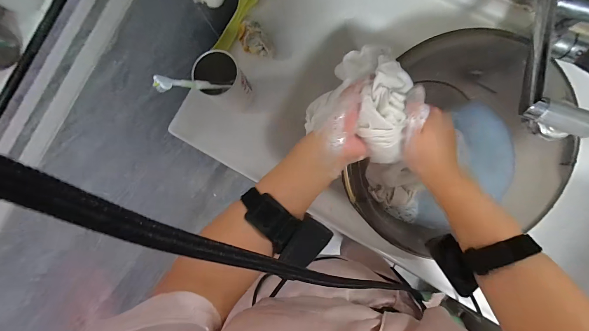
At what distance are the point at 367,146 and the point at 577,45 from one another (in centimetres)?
38.0

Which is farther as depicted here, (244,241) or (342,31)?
(342,31)

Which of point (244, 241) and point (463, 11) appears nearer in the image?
point (244, 241)

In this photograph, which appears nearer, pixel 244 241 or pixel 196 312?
pixel 196 312

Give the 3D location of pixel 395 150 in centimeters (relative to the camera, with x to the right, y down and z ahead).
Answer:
(12.3, -1.9, 33.3)

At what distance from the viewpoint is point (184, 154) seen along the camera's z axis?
3.290ft

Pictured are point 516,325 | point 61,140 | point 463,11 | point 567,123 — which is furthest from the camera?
point 61,140

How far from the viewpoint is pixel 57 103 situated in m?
0.512

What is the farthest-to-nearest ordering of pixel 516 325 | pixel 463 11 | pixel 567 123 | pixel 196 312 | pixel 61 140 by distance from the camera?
1. pixel 61 140
2. pixel 463 11
3. pixel 567 123
4. pixel 516 325
5. pixel 196 312

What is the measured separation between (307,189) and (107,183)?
668 millimetres

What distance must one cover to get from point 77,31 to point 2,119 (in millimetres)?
184

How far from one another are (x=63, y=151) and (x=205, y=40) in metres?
0.430

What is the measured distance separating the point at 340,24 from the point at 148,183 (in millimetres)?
709

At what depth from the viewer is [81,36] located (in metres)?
0.479

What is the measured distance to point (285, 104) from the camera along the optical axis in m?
0.565

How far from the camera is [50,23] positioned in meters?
0.425

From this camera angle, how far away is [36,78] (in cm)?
45.0

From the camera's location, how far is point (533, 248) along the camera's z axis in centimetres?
28.4

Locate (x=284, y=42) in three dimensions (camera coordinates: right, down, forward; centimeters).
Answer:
(-2.0, -24.9, 55.3)

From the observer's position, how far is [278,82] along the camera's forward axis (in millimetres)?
559

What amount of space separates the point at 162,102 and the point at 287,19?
1.424ft

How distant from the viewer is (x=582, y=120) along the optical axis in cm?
28.8

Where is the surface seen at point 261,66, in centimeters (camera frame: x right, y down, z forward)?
(-6.7, -19.9, 55.0)
